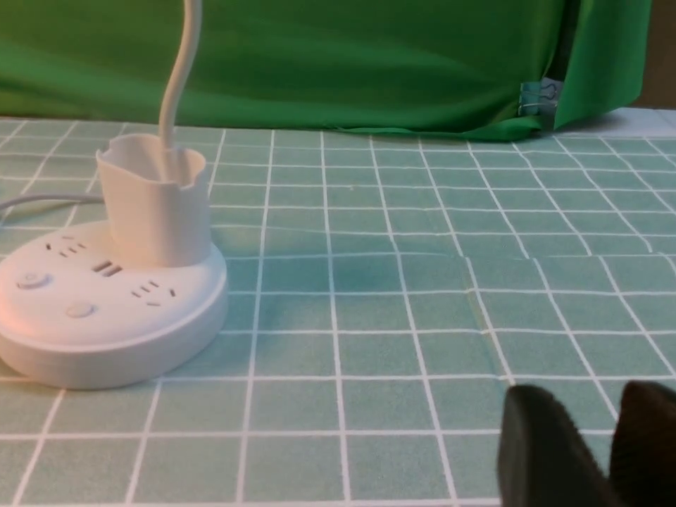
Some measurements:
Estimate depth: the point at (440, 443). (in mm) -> About 313mm.
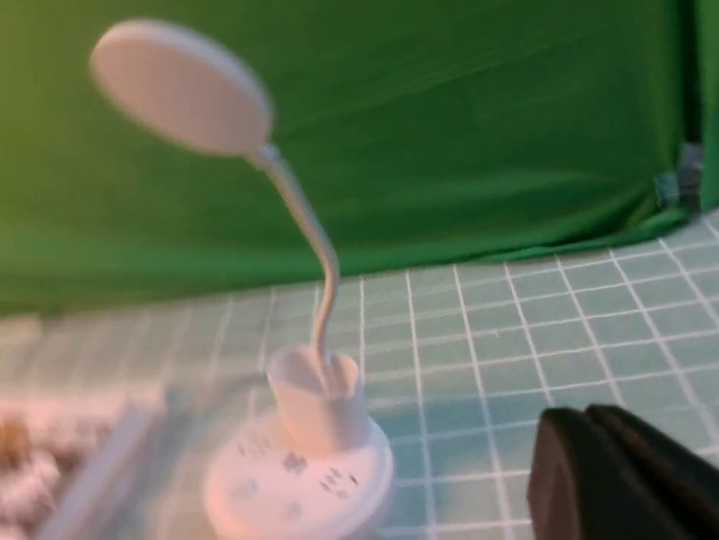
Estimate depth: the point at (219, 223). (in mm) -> About 703mm.
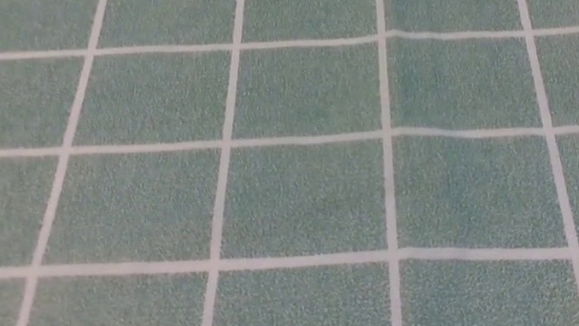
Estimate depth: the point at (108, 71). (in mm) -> About 260mm.
